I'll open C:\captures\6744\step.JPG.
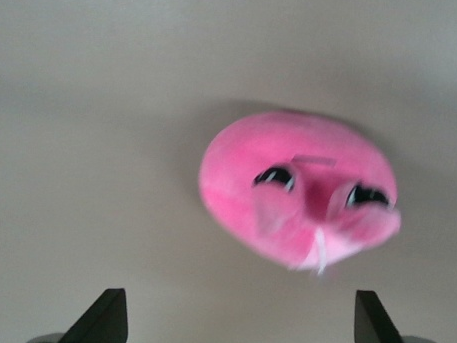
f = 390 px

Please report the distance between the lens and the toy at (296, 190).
27.5 centimetres
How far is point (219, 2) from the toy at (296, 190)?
22.6 centimetres
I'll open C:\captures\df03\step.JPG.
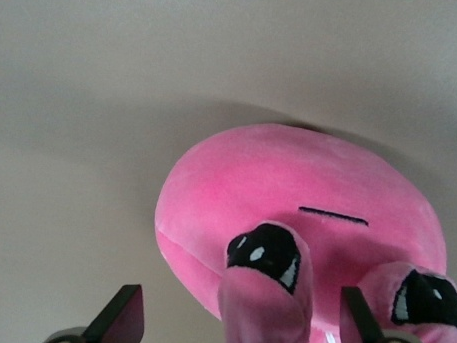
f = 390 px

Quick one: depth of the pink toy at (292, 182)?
18.8 centimetres
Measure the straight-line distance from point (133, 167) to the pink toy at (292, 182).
17.9 centimetres
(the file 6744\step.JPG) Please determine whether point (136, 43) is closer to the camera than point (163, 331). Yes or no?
Yes
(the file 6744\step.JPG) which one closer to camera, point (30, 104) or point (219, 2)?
Point (219, 2)
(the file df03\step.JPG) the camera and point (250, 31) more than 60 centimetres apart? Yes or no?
No
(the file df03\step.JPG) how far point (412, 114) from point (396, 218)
13.5 centimetres
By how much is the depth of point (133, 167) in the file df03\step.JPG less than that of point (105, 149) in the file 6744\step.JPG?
13.4 centimetres
